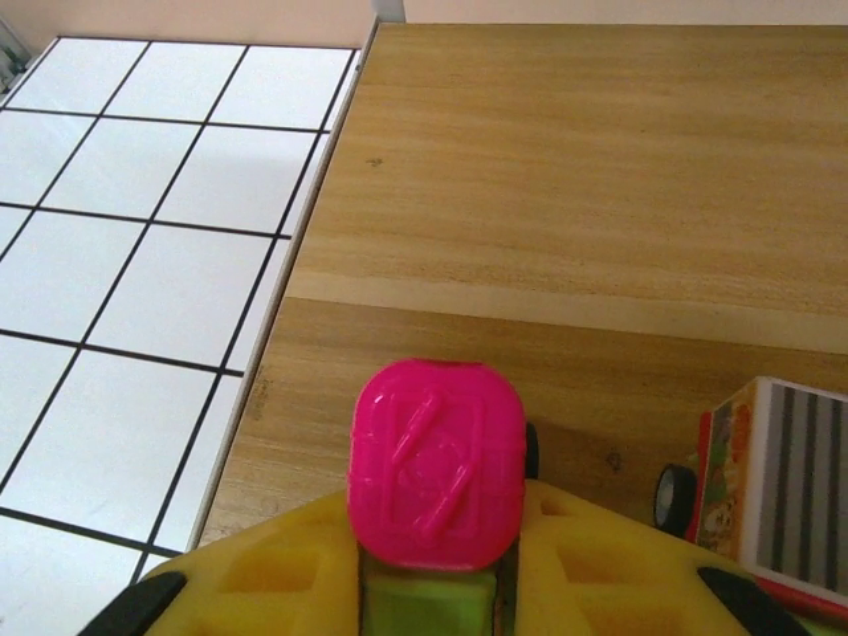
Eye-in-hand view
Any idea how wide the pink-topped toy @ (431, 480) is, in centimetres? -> It measures about 2.3 cm.
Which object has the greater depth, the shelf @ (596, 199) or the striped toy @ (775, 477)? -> I'd go with the shelf.
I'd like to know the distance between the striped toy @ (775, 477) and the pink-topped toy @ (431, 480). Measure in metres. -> It's about 0.047 m.
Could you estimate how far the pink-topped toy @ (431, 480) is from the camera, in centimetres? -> 6.8 cm, roughly.
